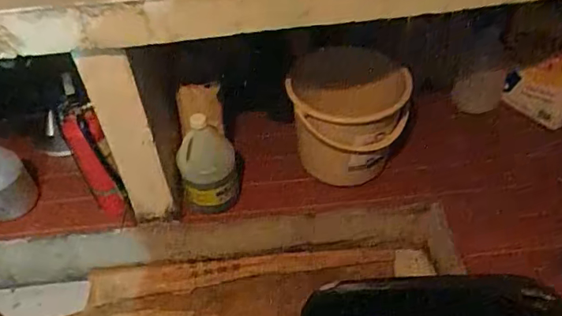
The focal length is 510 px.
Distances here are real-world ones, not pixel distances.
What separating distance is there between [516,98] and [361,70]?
0.56m

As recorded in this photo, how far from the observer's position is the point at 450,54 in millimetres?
1357

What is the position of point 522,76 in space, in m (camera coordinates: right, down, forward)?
(0.688, -0.232, 1.469)

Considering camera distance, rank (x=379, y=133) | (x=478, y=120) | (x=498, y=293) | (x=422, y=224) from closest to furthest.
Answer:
(x=498, y=293)
(x=379, y=133)
(x=422, y=224)
(x=478, y=120)

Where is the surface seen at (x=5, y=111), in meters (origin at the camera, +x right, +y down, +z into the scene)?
(-0.800, -0.134, 1.450)

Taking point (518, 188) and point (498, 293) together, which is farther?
point (518, 188)

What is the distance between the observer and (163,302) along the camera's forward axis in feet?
4.64

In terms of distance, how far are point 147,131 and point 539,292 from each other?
0.81 metres

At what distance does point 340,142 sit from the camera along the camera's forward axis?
127.9 cm

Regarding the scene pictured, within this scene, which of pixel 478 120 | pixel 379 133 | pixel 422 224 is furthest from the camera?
pixel 478 120

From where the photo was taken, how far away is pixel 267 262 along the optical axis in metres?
1.44

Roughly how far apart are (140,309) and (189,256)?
200 mm

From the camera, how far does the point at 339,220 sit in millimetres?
1392

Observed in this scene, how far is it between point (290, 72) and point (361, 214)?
0.43 meters

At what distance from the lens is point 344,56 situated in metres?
1.21

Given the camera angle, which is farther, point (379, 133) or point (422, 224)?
point (422, 224)

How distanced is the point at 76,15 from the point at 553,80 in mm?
1271

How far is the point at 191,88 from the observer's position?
1262 millimetres

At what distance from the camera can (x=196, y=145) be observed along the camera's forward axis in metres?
1.19

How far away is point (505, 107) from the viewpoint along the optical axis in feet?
5.17

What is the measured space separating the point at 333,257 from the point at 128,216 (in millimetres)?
578

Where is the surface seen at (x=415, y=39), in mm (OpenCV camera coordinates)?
(329, -291, 1256)

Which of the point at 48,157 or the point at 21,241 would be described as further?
the point at 48,157
